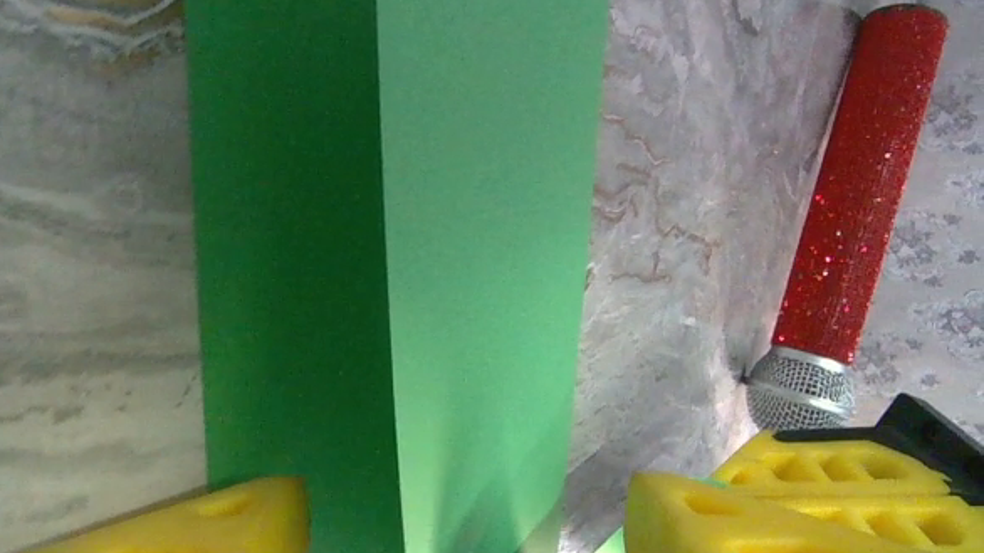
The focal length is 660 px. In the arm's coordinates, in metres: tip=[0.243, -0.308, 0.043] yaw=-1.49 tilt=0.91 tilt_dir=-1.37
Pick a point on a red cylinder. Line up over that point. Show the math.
Red cylinder: pixel (857, 195)
Spot straight below the gripper: (343, 444)
Offset right in the image ≈ 0.314 m
Offset up in the image ≈ -0.017 m, after correcting for the viewing angle (in raw pixels, the point is above the landing spot)
Image right, in the arm's axes = (cos(yaw), sin(yaw)) = (cos(-1.49), sin(-1.49)) = (0.081, -0.997)
Image up, in the arm's axes = (-sin(yaw), cos(yaw)) = (0.997, 0.081)
Move = offset right * image right + offset up * image up = 0.314 * (0.081, -0.997) + (-0.017) * (0.997, 0.081) = (0.008, -0.314) m
Target = tip + move = (0.243, -0.308) + (0.008, -0.314) = (0.251, -0.622) m
Distance to move = sqrt(0.008^2 + (-0.314)^2) = 0.314 m
Lined up to begin with (within 0.02 m)? 0.314 >= 0.02, so no
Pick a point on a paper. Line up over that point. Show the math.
Paper: pixel (294, 278)
Spot straight below the gripper: (343, 444)
Offset right in the image ≈ -0.005 m
Offset up in the image ≈ 0.030 m
Image right, in the arm's axes = (cos(yaw), sin(yaw)) = (cos(-1.49), sin(-1.49)) = (0.081, -0.997)
Image up, in the arm's axes = (-sin(yaw), cos(yaw)) = (0.997, 0.081)
Move = offset right * image right + offset up * image up = -0.005 * (0.081, -0.997) + 0.030 * (0.997, 0.081) = (0.030, 0.007) m
Target = tip + move = (0.243, -0.308) + (0.030, 0.007) = (0.273, -0.301) m
Distance to move = sqrt(0.030^2 + 0.007^2) = 0.031 m
Lined up to begin with (within 0.02 m)? 0.031 >= 0.02, so no
